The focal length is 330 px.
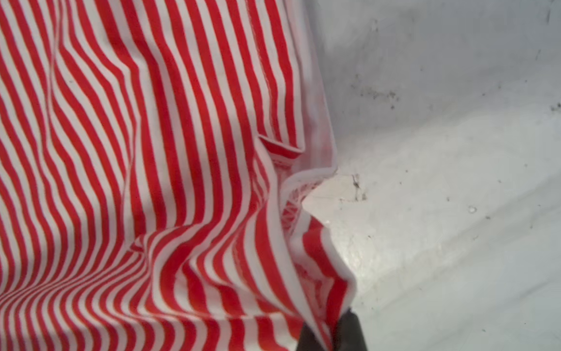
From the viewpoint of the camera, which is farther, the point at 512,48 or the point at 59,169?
the point at 59,169

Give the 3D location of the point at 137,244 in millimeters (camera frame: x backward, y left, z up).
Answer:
(-184, 71, -32)

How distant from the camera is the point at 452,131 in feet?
0.46

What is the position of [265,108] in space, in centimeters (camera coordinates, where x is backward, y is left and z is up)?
(-14.8, 0.6, 2.8)

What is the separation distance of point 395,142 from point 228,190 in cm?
8.3

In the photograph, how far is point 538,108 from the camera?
0.13 meters

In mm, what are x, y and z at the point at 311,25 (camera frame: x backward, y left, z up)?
(-141, -15, 62)

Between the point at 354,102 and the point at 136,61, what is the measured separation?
3.87 inches

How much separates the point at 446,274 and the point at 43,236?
21.3 centimetres

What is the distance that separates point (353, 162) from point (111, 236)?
0.13 m

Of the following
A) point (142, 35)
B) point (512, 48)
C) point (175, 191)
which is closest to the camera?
point (512, 48)

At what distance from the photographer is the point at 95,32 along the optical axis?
152mm

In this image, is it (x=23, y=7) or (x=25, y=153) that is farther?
(x=25, y=153)

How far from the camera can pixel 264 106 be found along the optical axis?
0.483 feet

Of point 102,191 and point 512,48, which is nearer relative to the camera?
point 512,48

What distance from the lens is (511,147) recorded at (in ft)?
0.44

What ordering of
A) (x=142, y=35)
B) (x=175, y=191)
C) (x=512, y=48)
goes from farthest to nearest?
(x=175, y=191), (x=142, y=35), (x=512, y=48)

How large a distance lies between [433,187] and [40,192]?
7.83 inches

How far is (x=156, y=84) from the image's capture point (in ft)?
0.51

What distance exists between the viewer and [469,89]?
0.13 meters

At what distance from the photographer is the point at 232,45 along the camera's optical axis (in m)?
0.14

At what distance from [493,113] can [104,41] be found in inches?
6.88

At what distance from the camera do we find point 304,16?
13.5cm
